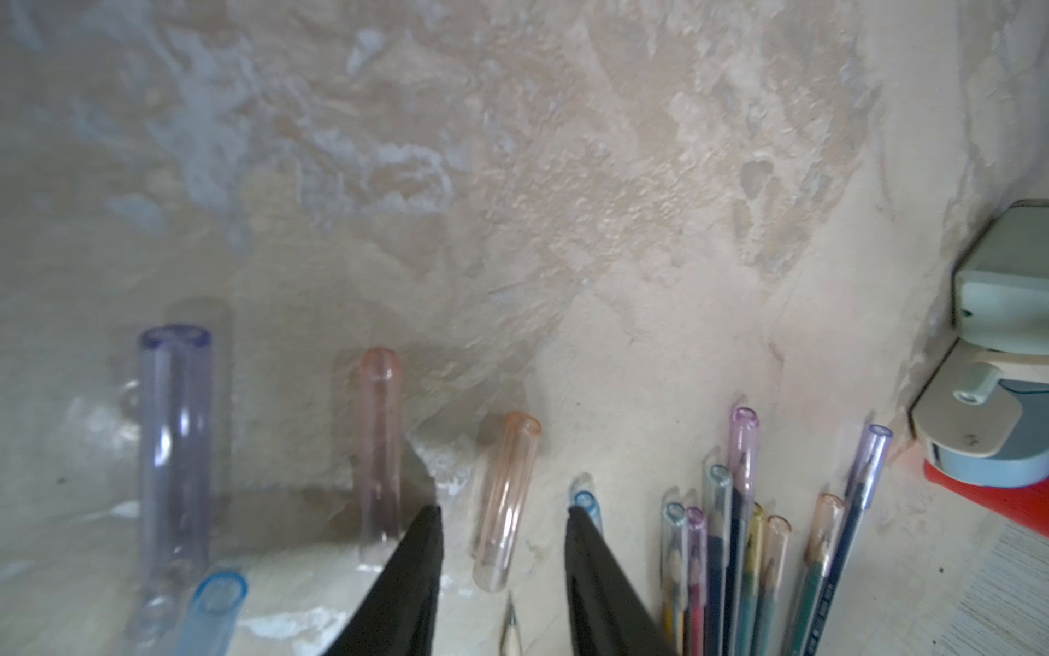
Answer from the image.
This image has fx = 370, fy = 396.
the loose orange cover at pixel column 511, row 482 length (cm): 5
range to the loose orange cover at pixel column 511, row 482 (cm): 11
